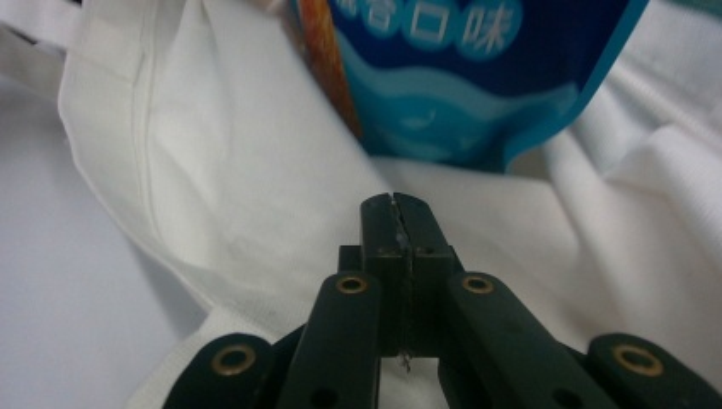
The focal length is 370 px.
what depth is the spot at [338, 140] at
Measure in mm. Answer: 124
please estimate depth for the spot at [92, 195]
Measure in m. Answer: 0.213
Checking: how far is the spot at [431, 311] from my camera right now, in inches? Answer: 3.1
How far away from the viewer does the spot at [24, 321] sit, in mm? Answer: 175
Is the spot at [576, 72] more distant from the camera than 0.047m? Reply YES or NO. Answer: YES
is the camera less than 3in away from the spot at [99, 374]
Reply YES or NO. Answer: NO
